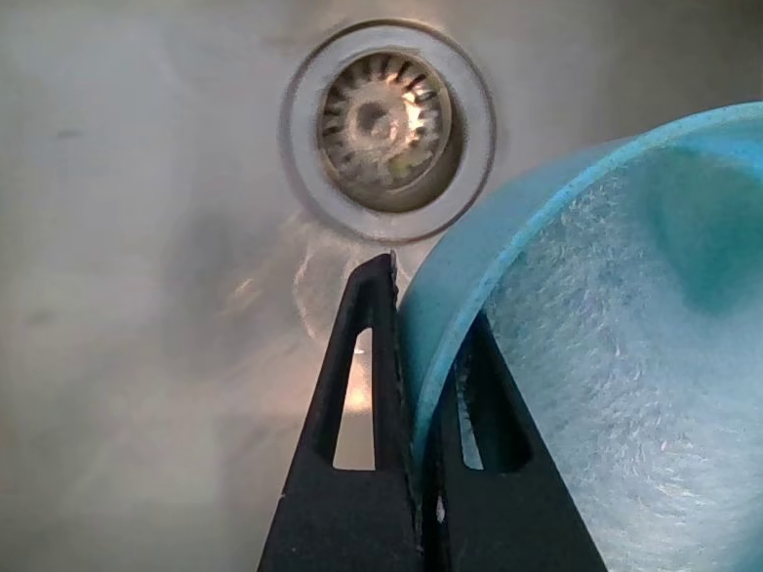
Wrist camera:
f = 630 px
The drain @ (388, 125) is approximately 0.117m in width.
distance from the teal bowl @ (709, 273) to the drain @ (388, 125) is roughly 0.222m
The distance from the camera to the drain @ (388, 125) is 0.337m.
